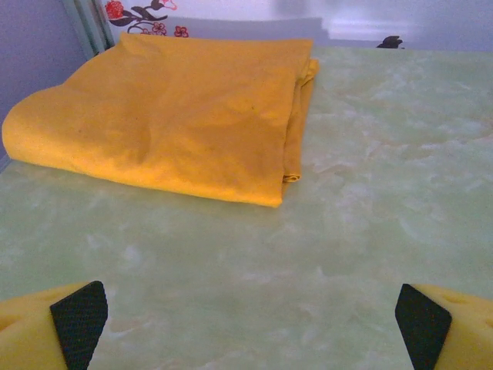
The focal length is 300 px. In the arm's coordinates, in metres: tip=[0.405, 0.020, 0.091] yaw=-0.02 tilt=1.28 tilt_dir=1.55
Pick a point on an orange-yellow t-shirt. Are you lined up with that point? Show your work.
Orange-yellow t-shirt: pixel (177, 116)
Spot straight below the gripper: (251, 350)
Error right in the image ~ -0.060 m
Error up in the image ~ 0.161 m
Image right, in the arm's axes = (cos(yaw), sin(yaw)) = (cos(-0.02), sin(-0.02)) = (1.000, -0.020)
Image up, in the arm's axes = (-sin(yaw), cos(yaw)) = (0.020, 1.000)
Move = error right * image right + error up * image up = -0.060 * (1.000, -0.020) + 0.161 * (0.020, 1.000) = (-0.057, 0.162) m
New position = tip + move = (0.405, 0.020) + (-0.057, 0.162) = (0.348, 0.182) m
Distance to move = sqrt((-0.057)**2 + 0.162**2) = 0.172 m
Lined up (within 0.02 m)? 0.172 >= 0.02, so no
